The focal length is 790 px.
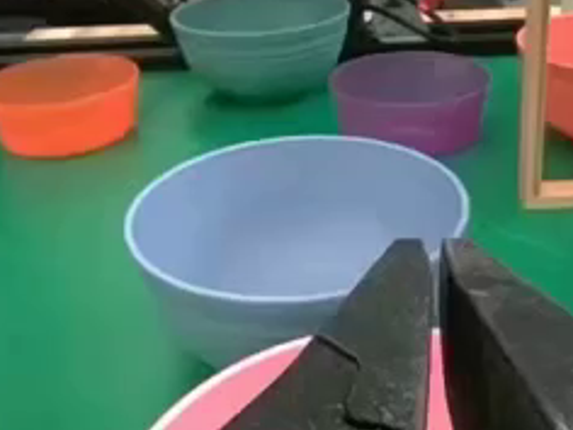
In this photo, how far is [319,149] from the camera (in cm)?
41.2

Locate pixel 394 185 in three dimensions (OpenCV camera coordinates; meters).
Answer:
(0.056, -0.015, 0.398)

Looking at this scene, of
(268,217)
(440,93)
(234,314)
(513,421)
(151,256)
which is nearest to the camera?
(513,421)

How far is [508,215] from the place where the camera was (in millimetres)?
455

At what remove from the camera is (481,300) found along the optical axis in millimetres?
84

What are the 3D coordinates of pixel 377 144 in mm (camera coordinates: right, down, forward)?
(48, -36, 400)

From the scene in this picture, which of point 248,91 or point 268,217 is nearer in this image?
point 268,217

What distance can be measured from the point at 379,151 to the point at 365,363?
335 mm

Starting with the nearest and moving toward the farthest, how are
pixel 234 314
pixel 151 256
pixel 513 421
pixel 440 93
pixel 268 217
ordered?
pixel 513 421 → pixel 234 314 → pixel 151 256 → pixel 268 217 → pixel 440 93

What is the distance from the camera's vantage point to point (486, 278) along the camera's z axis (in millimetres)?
90

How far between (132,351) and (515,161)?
0.273 metres

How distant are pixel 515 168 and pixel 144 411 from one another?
0.927 ft

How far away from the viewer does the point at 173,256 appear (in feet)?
1.240

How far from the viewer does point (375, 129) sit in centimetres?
53.0

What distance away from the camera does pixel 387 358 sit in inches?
2.82

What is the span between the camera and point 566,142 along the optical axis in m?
0.522

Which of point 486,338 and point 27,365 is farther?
point 27,365

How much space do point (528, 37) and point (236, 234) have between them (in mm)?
191

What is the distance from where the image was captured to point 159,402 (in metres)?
0.358

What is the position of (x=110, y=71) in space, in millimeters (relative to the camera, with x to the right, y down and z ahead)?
(-133, -111, 615)

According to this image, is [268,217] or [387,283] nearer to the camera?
[387,283]

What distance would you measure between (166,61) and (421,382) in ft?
2.222

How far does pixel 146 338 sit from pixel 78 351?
0.032 metres
